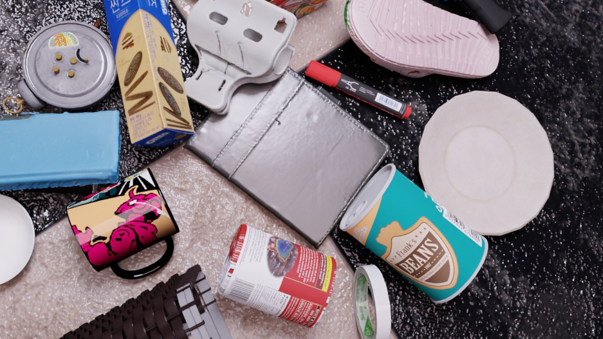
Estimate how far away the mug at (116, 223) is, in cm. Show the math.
Edge pixels: (104, 188), (146, 275)
Real size ≈ 11.0 cm
Size in the image = √((146 - 104)² + (275 - 188)²) = 97 px
Focal length ≈ 590 px
Distance from the camera = focal length × real size / size in the image = 590 × 11.0 / 97 = 66.9 cm
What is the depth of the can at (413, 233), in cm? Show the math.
Edge pixels: (360, 191), (473, 278)
Real size ≈ 17.2 cm
Size in the image = √((473 - 360)² + (278 - 191)²) = 143 px
Distance from the camera = focal length × real size / size in the image = 590 × 17.2 / 143 = 71.0 cm
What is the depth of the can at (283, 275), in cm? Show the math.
Edge pixels: (226, 256), (330, 295)
Real size ≈ 12.8 cm
Size in the image = √((330 - 226)² + (295 - 256)²) = 111 px
Distance from the camera = focal length × real size / size in the image = 590 × 12.8 / 111 = 68.0 cm
